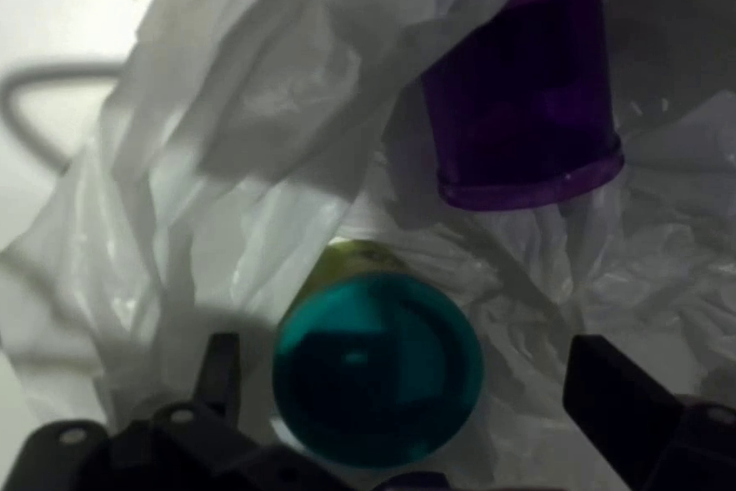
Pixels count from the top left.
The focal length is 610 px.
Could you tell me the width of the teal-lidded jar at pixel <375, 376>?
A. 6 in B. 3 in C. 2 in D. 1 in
C. 2 in
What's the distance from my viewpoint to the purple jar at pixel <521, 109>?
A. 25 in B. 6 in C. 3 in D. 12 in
B. 6 in
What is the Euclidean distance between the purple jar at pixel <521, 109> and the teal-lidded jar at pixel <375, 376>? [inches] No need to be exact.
3 in
